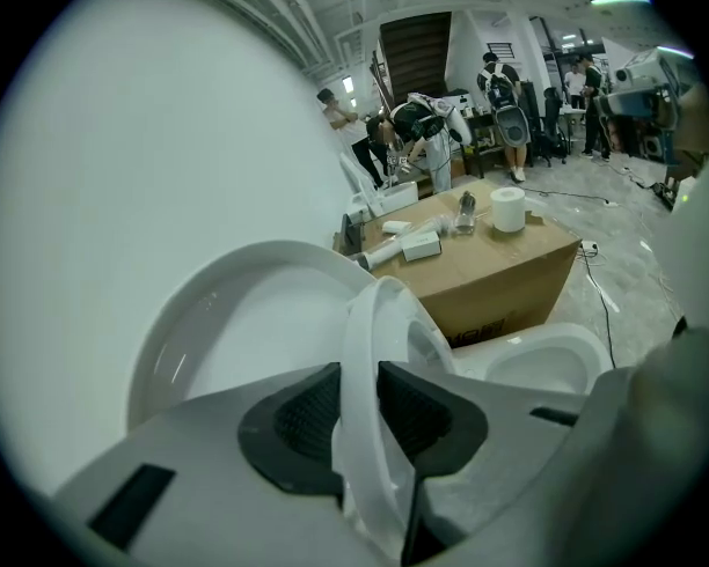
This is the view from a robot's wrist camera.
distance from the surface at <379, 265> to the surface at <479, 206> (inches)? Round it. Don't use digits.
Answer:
eighteen inches
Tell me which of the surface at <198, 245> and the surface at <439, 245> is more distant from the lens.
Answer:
the surface at <439, 245>
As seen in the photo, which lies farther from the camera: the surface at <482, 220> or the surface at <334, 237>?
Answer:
the surface at <334, 237>
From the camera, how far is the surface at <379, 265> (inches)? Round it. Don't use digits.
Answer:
twenty-three inches
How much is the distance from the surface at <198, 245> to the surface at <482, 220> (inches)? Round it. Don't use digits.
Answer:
thirty inches
